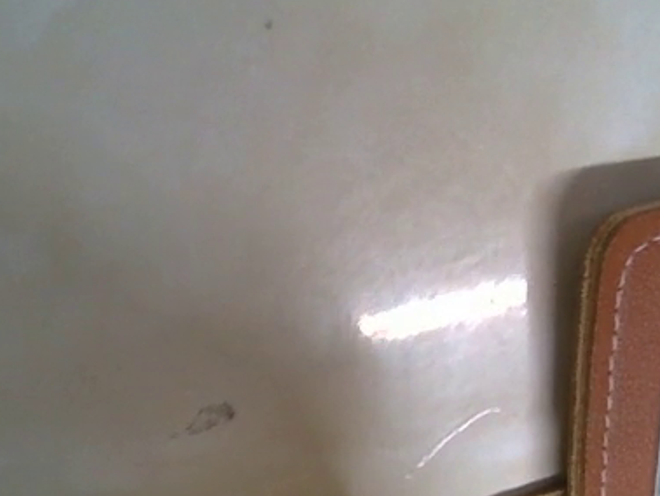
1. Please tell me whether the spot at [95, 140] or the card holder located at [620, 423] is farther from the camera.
the card holder located at [620, 423]
